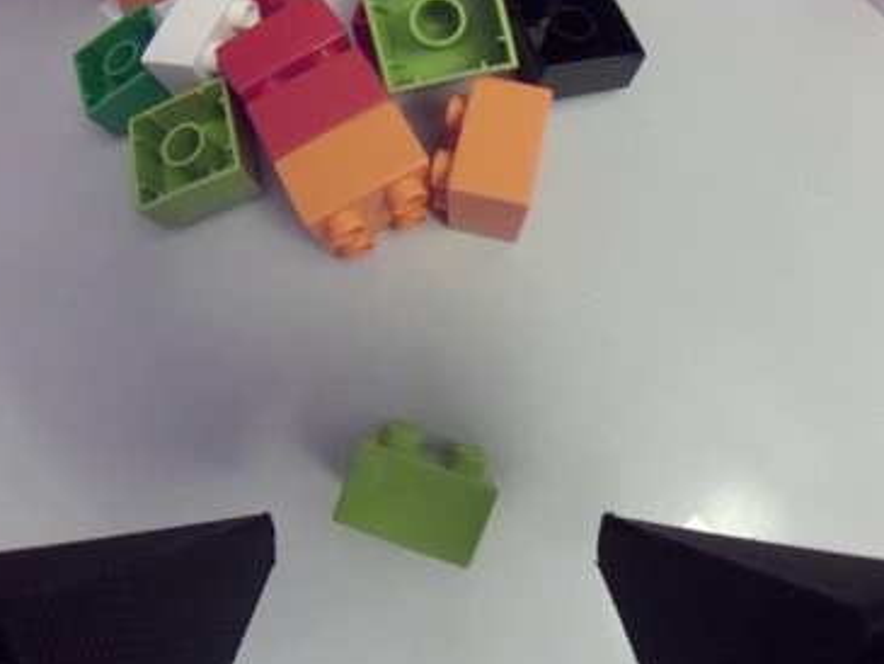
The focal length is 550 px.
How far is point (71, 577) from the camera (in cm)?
5.1
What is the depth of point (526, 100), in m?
0.115
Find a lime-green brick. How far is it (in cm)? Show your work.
Pixel: (417, 495)
Opposite edges: (349, 464), (490, 516)
Span in pixels = √((490 - 349)² + (516 - 464)²) = 150 px
Physical span ≈ 3.2 cm
Distance = focal length · physical span / span in pixels = 550 · 3.2 / 150 = 11.7 cm
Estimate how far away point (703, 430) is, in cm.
14.5
